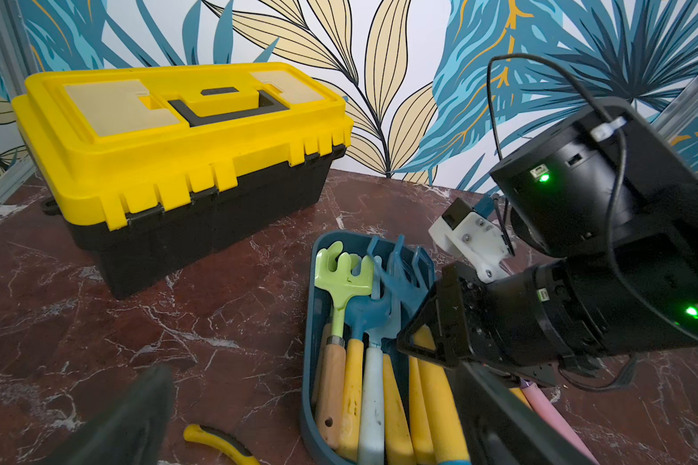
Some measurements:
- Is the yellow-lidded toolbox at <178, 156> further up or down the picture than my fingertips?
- up
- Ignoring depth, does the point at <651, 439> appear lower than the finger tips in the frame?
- yes
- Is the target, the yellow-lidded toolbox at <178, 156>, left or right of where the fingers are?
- left
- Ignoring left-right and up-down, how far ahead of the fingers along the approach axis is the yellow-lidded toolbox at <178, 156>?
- 7.8 in
